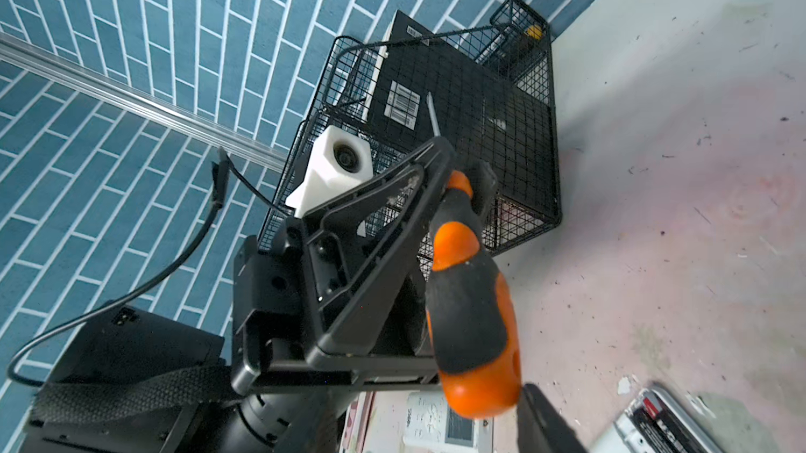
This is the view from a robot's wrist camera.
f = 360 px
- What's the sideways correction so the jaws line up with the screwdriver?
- right 16 mm
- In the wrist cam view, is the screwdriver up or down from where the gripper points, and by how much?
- up 12 mm
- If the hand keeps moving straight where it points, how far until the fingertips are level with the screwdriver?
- about 17 mm
